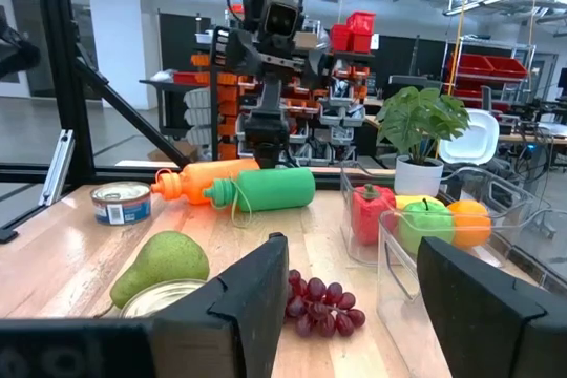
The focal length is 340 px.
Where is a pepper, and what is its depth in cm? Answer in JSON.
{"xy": [374, 201], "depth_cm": 46.3}
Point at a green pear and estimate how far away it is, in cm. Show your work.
Location: (171, 258)
Opposite edges: (119, 277), (202, 249)
Size in pixels = sqrt((202 - 119)**2 + (277 - 249)**2) = 88 px
Real size ~ 8.6 cm
Depth = focal length * real size / size in pixels = 340 * 8.6 / 88 = 33.2 cm
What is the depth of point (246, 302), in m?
0.065
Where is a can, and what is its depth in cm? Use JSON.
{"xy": [122, 198], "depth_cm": 52.0}
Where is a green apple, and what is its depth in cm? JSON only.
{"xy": [425, 221], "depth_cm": 45.5}
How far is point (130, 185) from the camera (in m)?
0.573
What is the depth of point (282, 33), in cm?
49.0
